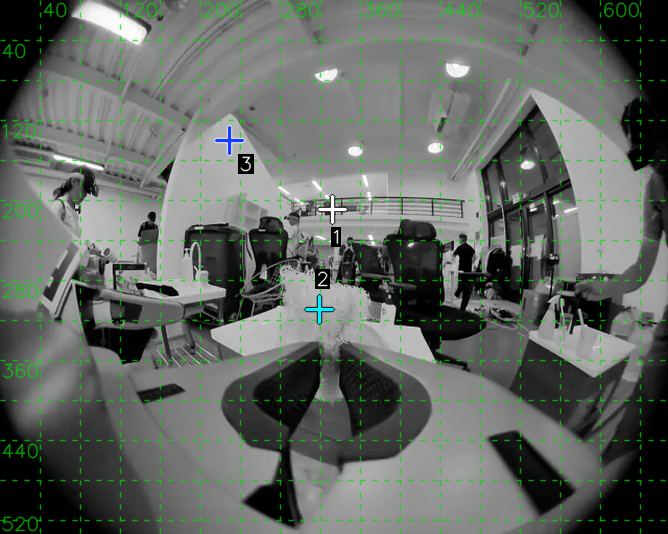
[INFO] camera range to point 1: 640 centimeters.
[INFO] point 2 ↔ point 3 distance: 376 centimeters.
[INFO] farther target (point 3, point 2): Point 3.
